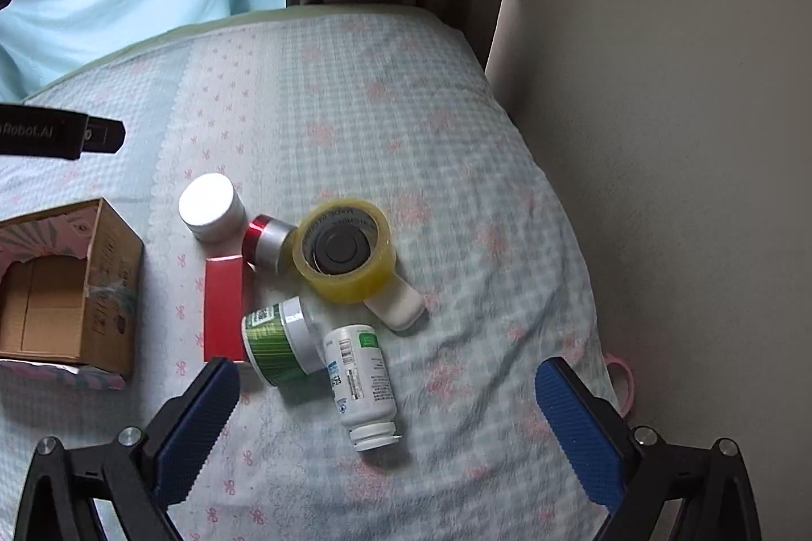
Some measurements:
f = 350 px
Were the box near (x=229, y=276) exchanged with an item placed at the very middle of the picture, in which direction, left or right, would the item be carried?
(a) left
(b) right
a
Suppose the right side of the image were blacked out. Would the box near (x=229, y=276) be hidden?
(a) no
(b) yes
a
